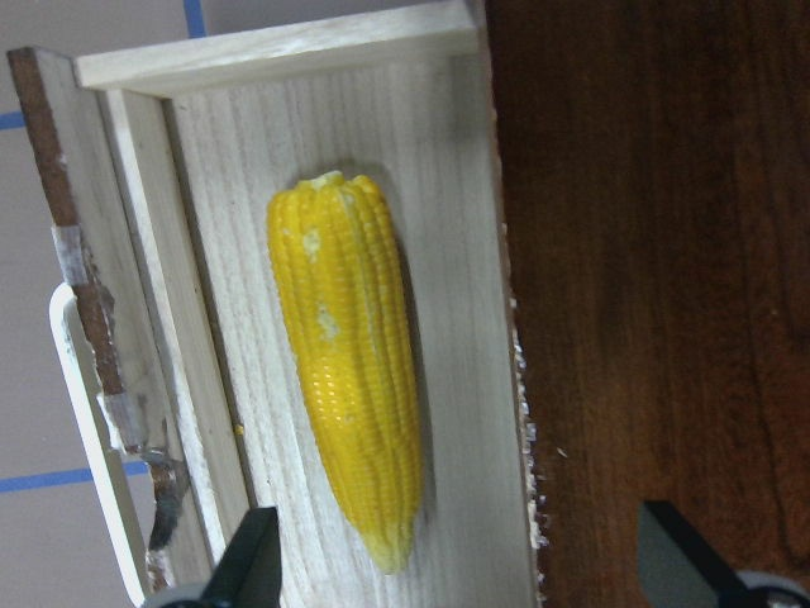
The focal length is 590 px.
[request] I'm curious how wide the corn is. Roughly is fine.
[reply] Around 0.05 m
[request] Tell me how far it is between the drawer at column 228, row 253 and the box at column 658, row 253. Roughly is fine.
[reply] Around 0.18 m
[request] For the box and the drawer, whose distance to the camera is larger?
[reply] The drawer
